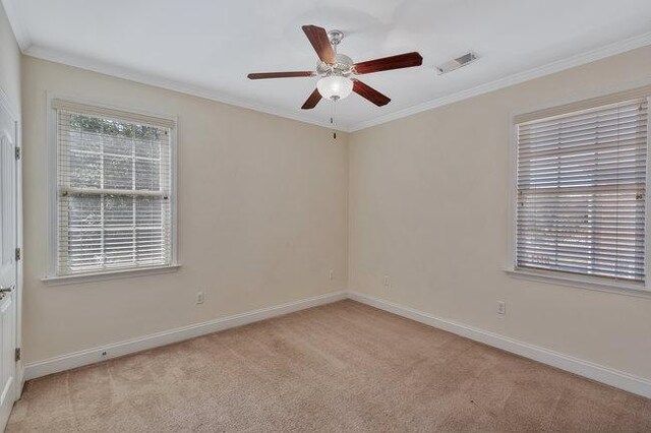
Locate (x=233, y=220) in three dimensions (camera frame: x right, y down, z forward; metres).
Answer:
(-1.05, 0.04, 3.67)

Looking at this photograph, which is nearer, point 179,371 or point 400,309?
point 179,371

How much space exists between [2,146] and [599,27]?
3948 mm

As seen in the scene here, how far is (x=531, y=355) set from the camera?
9.60 feet

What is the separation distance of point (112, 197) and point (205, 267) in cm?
113

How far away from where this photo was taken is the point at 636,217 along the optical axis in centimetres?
240

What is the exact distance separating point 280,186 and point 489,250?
2.48 metres

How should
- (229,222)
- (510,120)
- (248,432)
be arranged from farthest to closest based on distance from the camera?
(229,222), (510,120), (248,432)

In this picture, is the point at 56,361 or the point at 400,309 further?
the point at 400,309

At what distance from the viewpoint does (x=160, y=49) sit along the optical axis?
2566 millimetres

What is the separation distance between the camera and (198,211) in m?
3.41

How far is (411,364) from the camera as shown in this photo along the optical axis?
2.84m

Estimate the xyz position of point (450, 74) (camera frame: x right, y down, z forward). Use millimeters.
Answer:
(1165, -1326, 3014)

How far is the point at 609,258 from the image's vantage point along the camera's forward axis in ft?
8.29

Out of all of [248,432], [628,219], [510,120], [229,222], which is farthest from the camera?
[229,222]

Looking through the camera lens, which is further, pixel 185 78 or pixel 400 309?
pixel 400 309

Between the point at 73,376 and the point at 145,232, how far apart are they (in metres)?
1.28

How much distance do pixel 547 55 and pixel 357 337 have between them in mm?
3088

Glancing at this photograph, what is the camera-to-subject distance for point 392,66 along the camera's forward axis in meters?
1.96

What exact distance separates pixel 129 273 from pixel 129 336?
1.94ft

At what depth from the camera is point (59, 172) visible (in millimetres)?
2641

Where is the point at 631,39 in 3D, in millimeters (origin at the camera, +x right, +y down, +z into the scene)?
(2242, -1302, 2365)

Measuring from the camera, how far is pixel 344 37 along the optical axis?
92.4 inches
